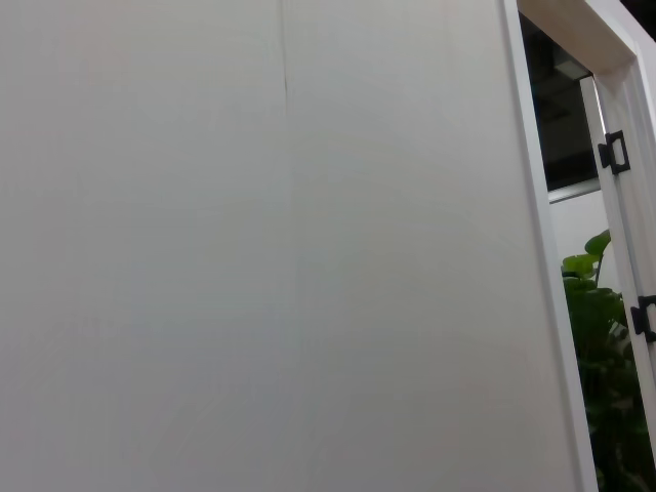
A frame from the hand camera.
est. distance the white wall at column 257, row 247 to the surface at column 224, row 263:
4.5 cm
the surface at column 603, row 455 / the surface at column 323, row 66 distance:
287.9 cm
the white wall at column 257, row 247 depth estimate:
59.9 cm
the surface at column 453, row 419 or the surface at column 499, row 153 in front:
the surface at column 453, row 419
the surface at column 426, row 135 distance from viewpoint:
86.2 cm
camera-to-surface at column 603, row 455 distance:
299.5 cm
